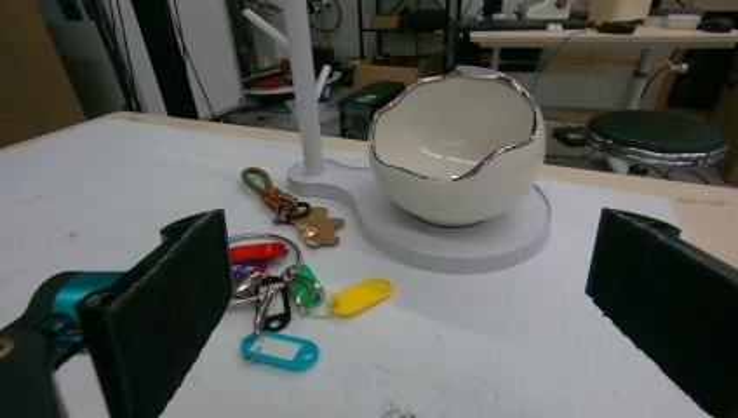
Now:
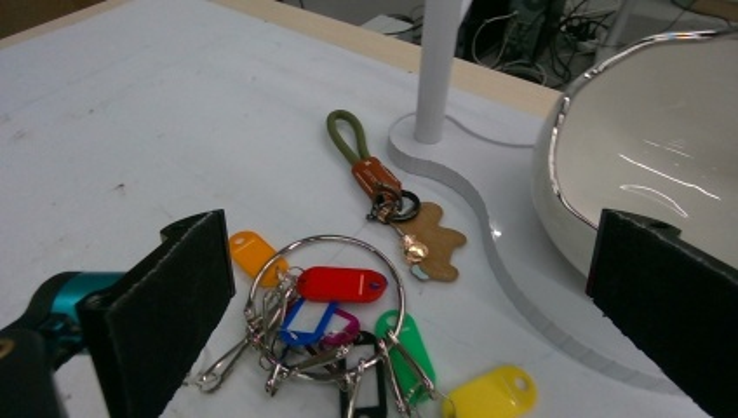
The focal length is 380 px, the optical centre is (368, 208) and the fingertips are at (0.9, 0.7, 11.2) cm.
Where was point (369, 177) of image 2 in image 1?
[273, 197]
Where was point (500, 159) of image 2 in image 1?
[365, 177]
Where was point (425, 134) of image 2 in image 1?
[312, 169]
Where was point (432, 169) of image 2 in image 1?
[319, 189]
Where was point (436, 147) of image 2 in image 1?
[321, 176]
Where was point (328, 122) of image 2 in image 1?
[242, 176]
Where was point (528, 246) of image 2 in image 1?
[386, 215]
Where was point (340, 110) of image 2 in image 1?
[251, 167]
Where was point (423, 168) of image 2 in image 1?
[313, 190]
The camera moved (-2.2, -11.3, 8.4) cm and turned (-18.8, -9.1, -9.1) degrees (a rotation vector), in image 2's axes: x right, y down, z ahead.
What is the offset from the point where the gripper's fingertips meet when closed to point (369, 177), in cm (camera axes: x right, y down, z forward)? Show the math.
Match in image 1: (273, 197)
Lens distortion: small
Without the rotation = (273, 197) rotated by (18.8, 9.1, 9.1) degrees = (344, 57)
Shift in y = 57 - 177 = -120 px
Pixels from centre = 57 - 208 = -151 px
Depth = (focal length * move down - pixels from centre * move ahead) / shift = (380 * (-11.3) - (-151) * 8.4) / (-120) = (-4294 - (-1268.4)) / (-120) = -3025.6 / (-120) = 25.2 cm
Right of the camera = (x - centre x) * depth / focal length = (369 - 368) * 25.2 / 380 = 0.1 cm
Down from the camera = (y - centre y) * depth / focal length = (177 - 208) * 25.2 / 380 = -2.1 cm
Offset = (right, down, depth) - fingertips = (0.1, -2.1, 25.2) - (0.9, 0.7, 11.2) = (-0.8, -2.8, 14.0) cm
Between the fingers? no
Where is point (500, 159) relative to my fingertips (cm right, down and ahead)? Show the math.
Match in image 1: (365, 177)
Lens distortion: small
Without the rotation = (365, 177) rotated by (18.8, 9.1, 9.1) degrees = (445, 47)
Shift in y = 47 - 159 = -112 px
Pixels from centre = 47 - 208 = -161 px
Depth = (focal length * move down - pixels from centre * move ahead) / shift = (380 * (-11.3) - (-161) * 8.4) / (-112) = (-4294 - (-1352.4)) / (-112) = -2941.6 / (-112) = 26.3 cm
Right of the camera = (x - centre x) * depth / focal length = (500 - 368) * 26.3 / 380 = 9.1 cm
Down from the camera = (y - centre y) * depth / focal length = (159 - 208) * 26.3 / 380 = -3.4 cm
Offset = (right, down, depth) - fingertips = (9.1, -3.4, 26.3) - (0.9, 0.7, 11.2) = (8.2, -4.1, 15.1) cm
Between the fingers? no
